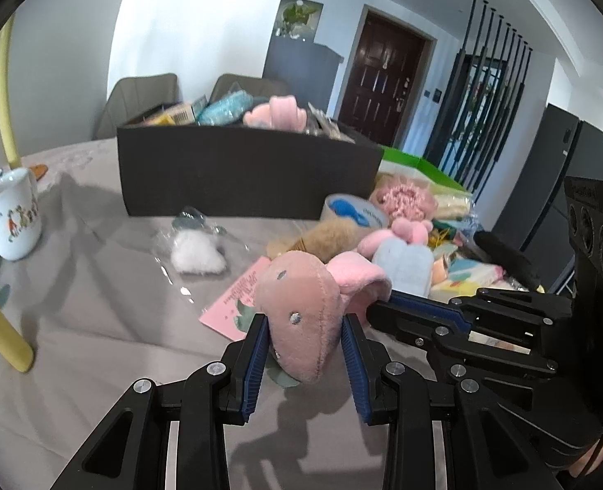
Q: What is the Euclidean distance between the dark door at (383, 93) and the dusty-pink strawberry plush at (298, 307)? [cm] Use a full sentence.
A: The distance separating the dark door at (383, 93) and the dusty-pink strawberry plush at (298, 307) is roughly 340.7 cm.
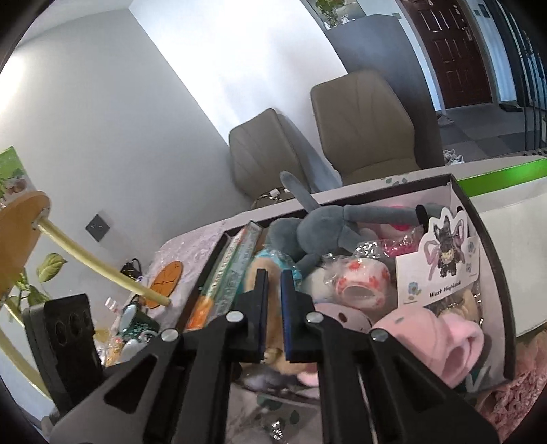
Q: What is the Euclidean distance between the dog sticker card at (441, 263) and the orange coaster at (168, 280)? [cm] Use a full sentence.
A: The distance separating the dog sticker card at (441, 263) and the orange coaster at (168, 280) is roughly 65.0 cm.
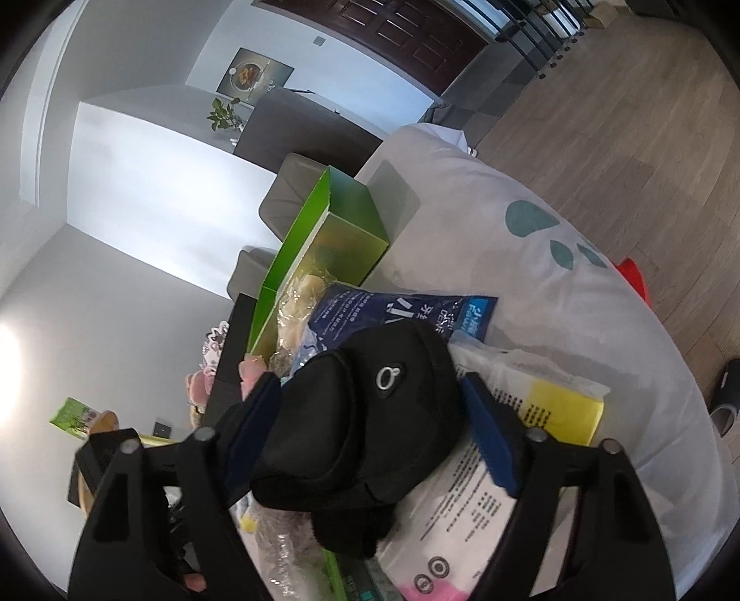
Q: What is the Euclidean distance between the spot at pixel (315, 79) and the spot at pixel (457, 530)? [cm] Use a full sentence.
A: The distance separating the spot at pixel (315, 79) and the spot at pixel (457, 530) is roughly 285.8 cm.
